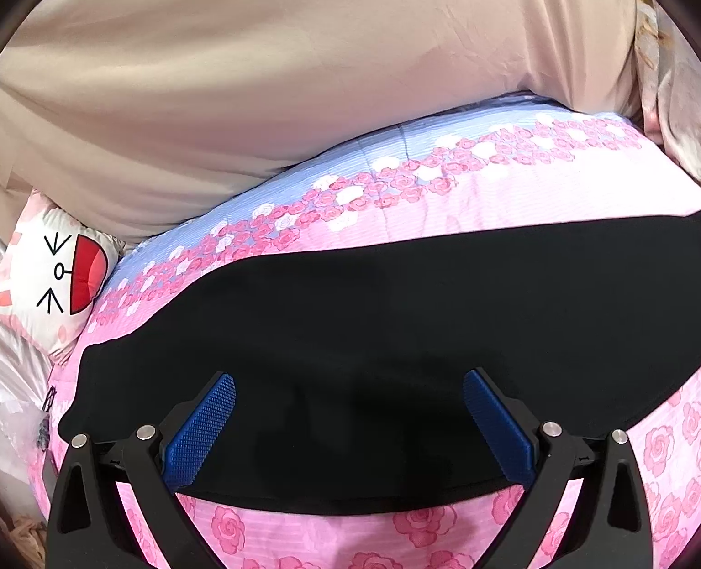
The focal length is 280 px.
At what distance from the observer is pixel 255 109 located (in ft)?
0.993

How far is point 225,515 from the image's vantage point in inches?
5.29

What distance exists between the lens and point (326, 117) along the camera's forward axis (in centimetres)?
34.4

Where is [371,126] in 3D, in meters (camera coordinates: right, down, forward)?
(0.033, -0.244, 0.383)

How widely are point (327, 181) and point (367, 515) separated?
0.390 m

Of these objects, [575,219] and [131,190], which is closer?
[575,219]

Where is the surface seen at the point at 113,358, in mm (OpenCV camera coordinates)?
(-313, 97, 264)

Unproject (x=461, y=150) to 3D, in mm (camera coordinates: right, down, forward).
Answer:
(150, -181, 328)

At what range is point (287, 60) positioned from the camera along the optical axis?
24.8 cm

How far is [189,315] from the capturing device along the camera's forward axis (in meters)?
0.253

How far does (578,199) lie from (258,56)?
0.390 meters

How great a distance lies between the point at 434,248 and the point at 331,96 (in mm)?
252

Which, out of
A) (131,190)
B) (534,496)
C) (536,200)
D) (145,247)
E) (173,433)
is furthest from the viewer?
(145,247)

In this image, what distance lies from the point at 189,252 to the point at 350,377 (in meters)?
0.378

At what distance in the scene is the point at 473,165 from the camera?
0.979ft

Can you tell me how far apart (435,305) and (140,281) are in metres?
0.519

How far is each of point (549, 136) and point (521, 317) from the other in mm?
335

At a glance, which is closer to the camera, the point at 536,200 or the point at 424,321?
the point at 424,321

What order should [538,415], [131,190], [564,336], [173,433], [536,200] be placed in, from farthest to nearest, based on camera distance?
[131,190], [536,200], [564,336], [538,415], [173,433]

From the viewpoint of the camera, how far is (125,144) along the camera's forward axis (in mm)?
302

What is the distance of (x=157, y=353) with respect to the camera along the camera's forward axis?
24.0cm

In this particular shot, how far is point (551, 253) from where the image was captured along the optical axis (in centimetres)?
17.7
